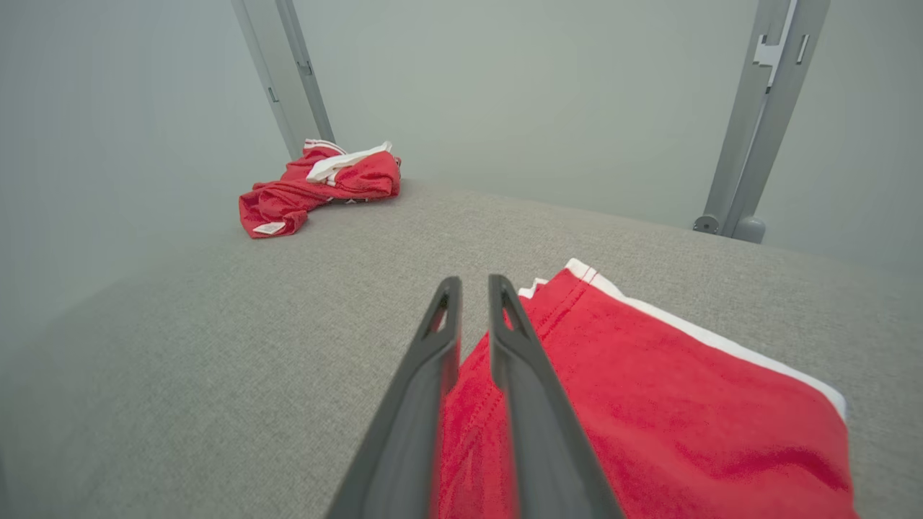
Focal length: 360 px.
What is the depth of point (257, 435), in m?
0.20
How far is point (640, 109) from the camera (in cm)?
46.9
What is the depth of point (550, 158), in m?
0.58
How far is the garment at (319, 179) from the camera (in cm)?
43.6
